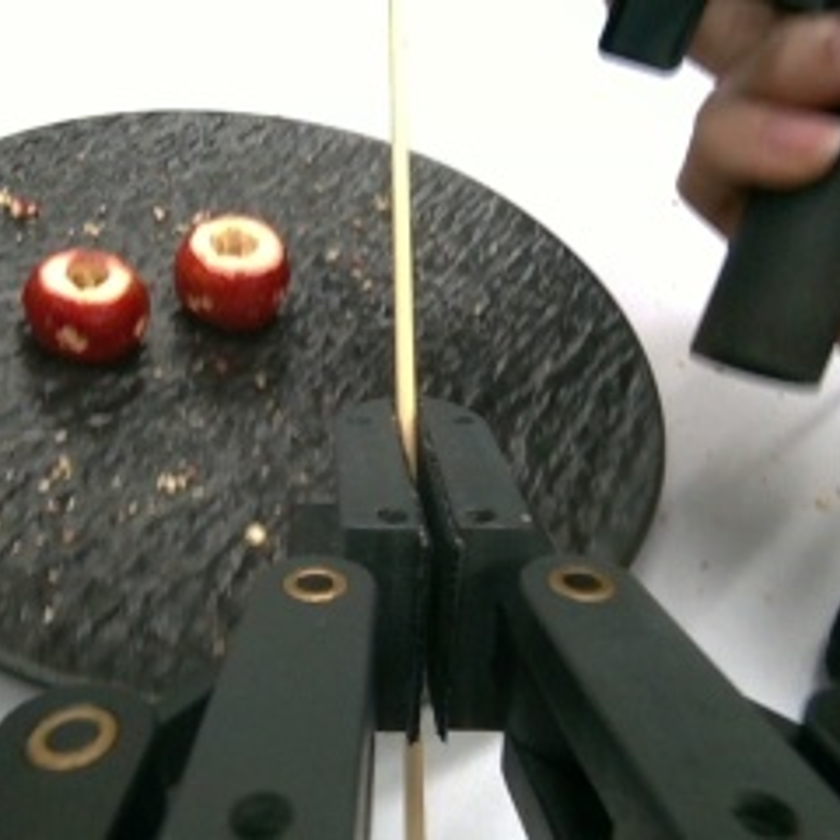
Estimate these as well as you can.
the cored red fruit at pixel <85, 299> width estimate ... 3 cm
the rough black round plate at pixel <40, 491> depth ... 16 cm
